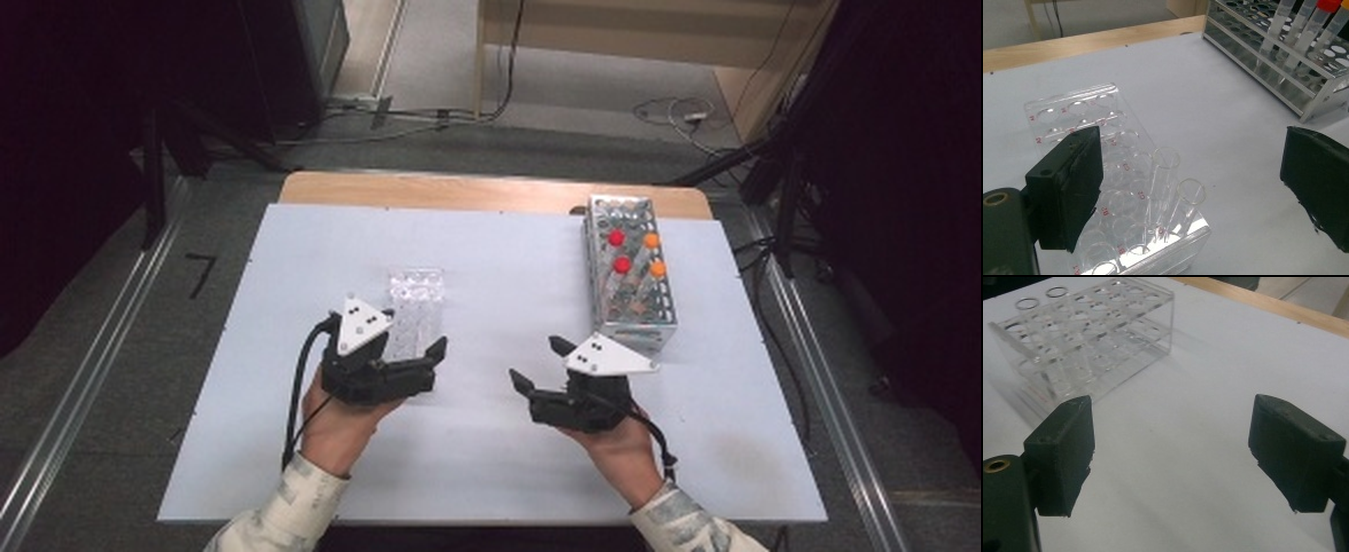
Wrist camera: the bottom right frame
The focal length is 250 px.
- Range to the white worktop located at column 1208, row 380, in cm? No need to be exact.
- Maybe 27 centimeters.
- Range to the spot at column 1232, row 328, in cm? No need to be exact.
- Maybe 35 centimeters.
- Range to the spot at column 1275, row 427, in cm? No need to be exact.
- Maybe 8 centimeters.
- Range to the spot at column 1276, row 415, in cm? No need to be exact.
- Maybe 8 centimeters.
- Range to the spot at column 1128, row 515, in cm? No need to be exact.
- Maybe 17 centimeters.
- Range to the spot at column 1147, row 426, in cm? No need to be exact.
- Maybe 23 centimeters.
